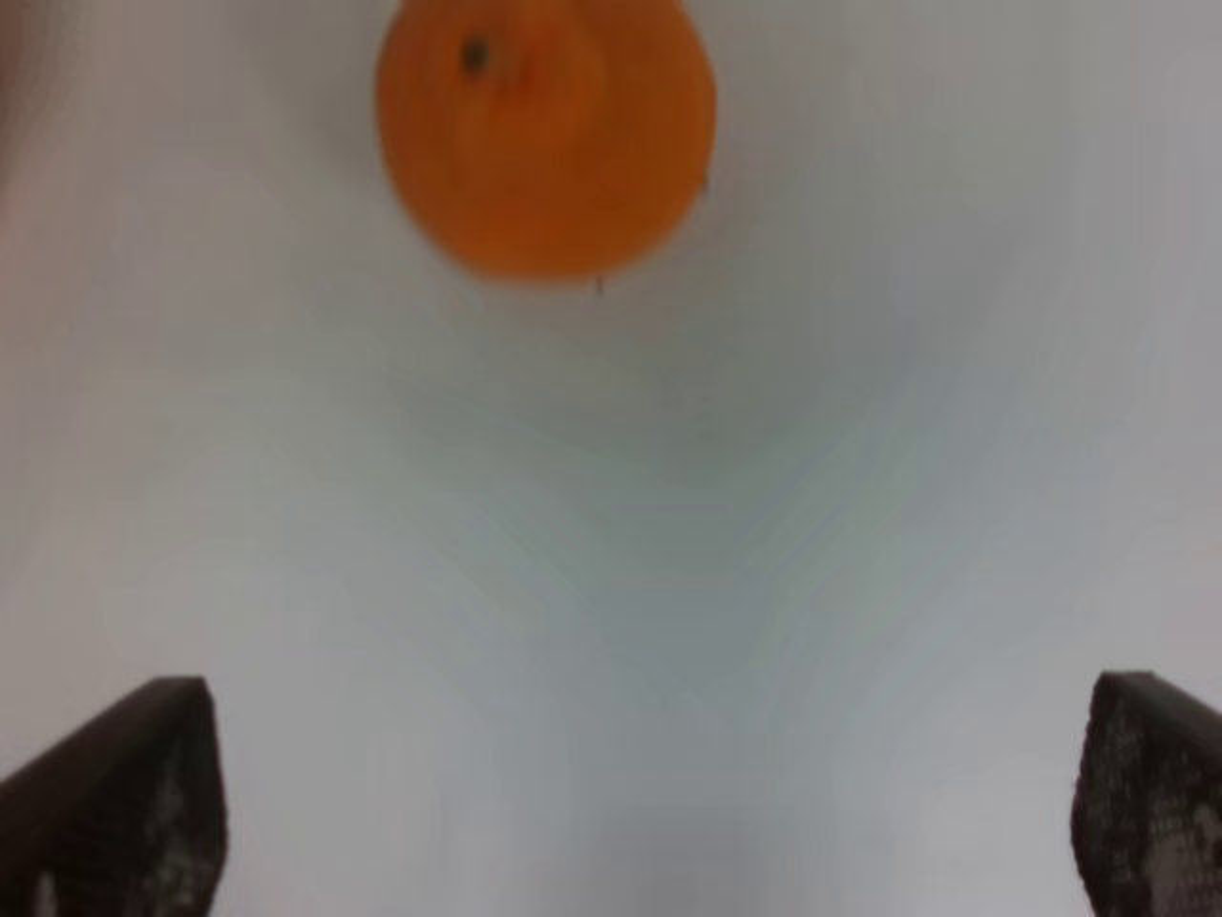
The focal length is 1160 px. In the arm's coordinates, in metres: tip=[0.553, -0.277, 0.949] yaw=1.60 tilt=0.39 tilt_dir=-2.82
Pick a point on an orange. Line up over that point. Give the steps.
Orange: pixel (545, 134)
Going straight down, the gripper lands at: (685, 551)
Gap right in the image ≈ -0.030 m
Gap up in the image ≈ 0.099 m
Image right, in the arm's axes = (cos(yaw), sin(yaw)) = (cos(1.60), sin(1.60)) = (-0.029, 1.000)
Image up, in the arm's axes = (-sin(yaw), cos(yaw)) = (-1.000, -0.029)
Move = gap right · image right + gap up · image up = -0.030 · (-0.029, 1.000) + 0.099 · (-1.000, -0.029) = (-0.098, -0.033) m
New position = tip + move = (0.553, -0.277) + (-0.098, -0.033) = (0.455, -0.310) m
Distance to move = √((-0.098)² + (-0.033)²) = 0.103 m
Lined up to begin with (within 0.02 m)? 0.103 ≥ 0.02, so no
